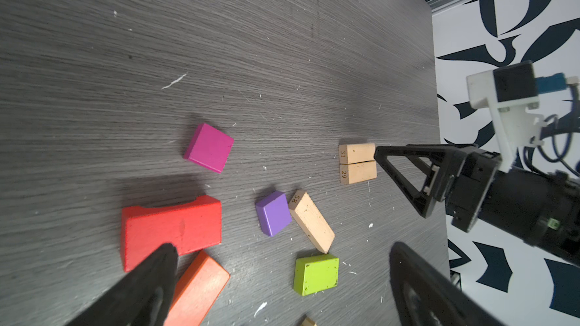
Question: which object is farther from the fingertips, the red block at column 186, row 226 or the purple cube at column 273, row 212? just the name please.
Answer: purple cube

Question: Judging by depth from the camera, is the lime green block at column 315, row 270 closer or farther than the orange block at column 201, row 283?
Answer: farther

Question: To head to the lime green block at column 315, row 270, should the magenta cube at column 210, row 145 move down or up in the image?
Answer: down

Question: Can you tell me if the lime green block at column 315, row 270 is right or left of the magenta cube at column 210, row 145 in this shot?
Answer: right

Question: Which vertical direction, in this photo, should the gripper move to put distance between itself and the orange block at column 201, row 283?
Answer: up

